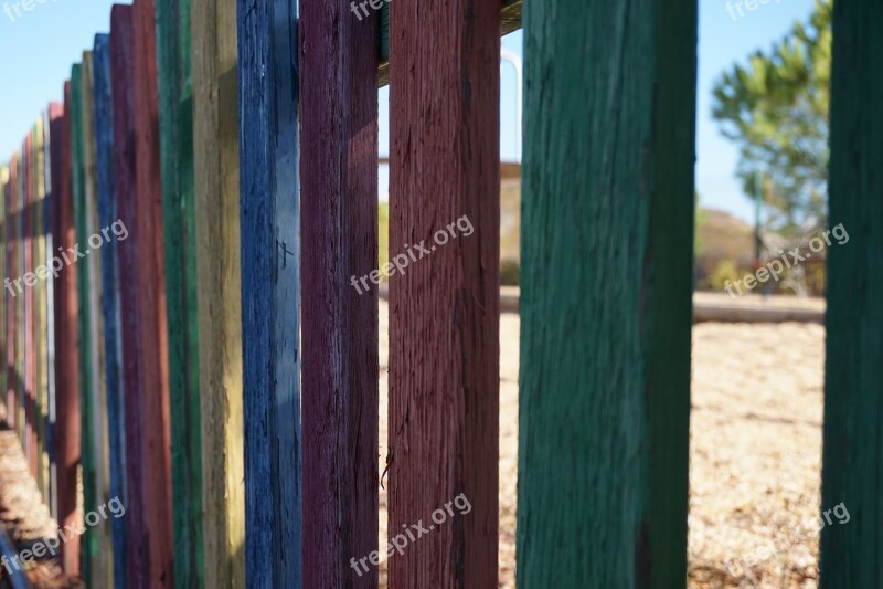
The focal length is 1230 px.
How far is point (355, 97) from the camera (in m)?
1.385
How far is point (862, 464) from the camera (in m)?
1.167
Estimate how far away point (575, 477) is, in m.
1.204
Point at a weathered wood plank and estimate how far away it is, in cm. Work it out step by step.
Position in the image: (82, 316)
Edge pixels: (77, 64), (91, 581)
Size in pixels = sqrt((91 - 77)^2 + (581 - 64)^2) = 517 px
Real size ≈ 90.0 cm
Distance from the camera = focal length * real size / size in pixels = 1230 * 90.0 / 517 = 214.1 cm
